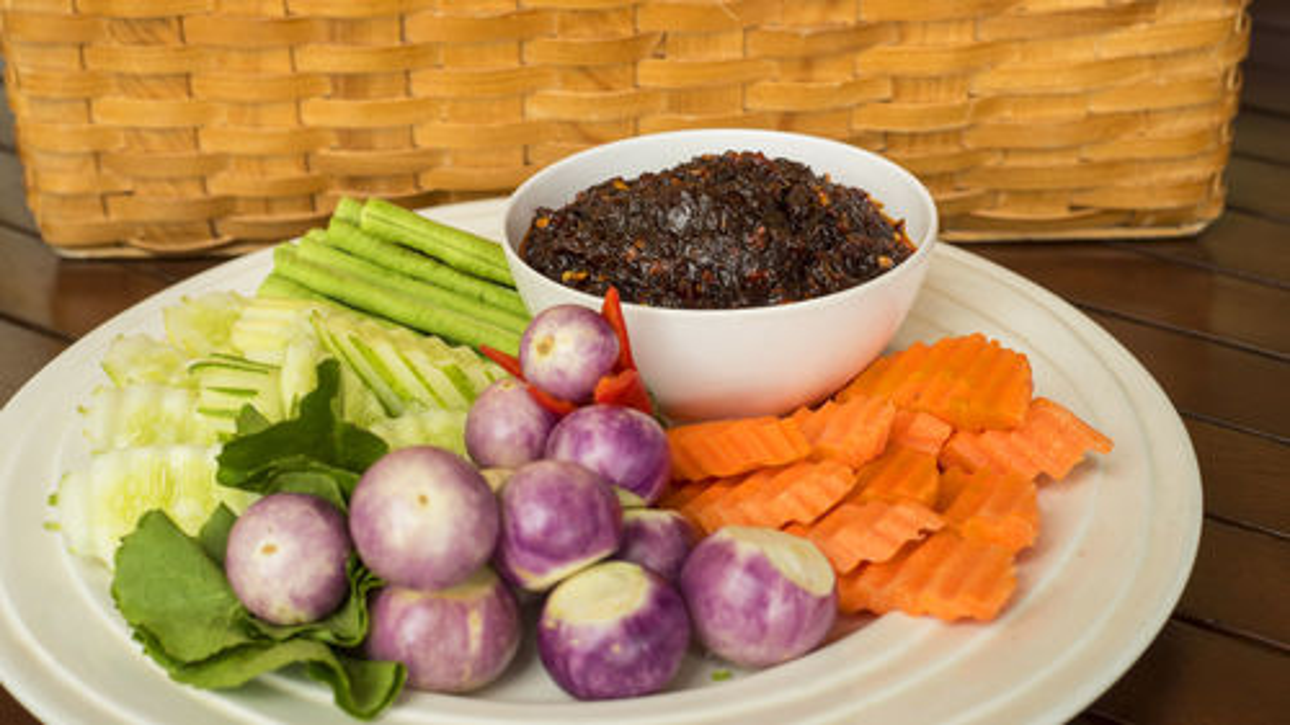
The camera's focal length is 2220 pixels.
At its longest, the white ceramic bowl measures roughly 10.4 centimeters.
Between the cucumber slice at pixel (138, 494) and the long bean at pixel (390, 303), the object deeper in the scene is the long bean.
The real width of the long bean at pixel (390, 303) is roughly 0.8 centimeters.
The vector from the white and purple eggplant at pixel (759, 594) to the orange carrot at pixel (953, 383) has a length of 10.3 centimeters.
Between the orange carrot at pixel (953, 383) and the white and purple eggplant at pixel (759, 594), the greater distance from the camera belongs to the orange carrot.
